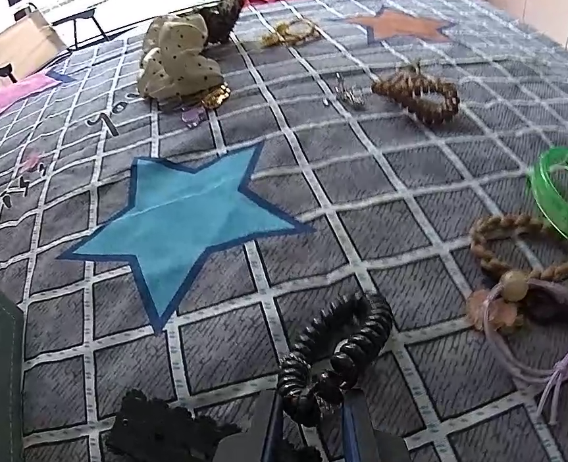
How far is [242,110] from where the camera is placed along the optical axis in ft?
0.937

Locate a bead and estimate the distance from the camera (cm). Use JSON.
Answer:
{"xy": [515, 286], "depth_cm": 15.2}

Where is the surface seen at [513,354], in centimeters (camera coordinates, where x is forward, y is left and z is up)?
(14.2, -9.4, -4.8)

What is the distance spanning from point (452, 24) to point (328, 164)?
325 millimetres

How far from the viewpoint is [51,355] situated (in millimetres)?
165

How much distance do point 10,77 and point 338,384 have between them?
1460mm

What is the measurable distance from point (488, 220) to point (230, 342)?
137 mm

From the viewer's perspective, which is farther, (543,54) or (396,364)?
(543,54)

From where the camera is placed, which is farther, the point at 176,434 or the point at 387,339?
the point at 387,339

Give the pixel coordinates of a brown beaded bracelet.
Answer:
[417, 95]

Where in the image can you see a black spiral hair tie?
(341, 351)

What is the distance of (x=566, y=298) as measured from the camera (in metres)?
0.146

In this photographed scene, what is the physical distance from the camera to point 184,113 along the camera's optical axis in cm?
29.4

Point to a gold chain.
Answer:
(289, 32)

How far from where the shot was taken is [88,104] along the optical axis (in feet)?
1.127

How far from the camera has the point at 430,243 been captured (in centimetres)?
18.5

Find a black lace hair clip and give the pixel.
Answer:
(170,430)

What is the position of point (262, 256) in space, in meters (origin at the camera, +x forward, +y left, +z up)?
(0.189, 0.010, -0.012)

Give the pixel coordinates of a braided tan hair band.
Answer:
(513, 243)

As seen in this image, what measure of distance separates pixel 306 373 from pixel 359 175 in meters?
0.124

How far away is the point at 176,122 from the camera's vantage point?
0.288m

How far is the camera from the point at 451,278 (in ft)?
0.560

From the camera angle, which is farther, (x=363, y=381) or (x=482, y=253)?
(x=482, y=253)
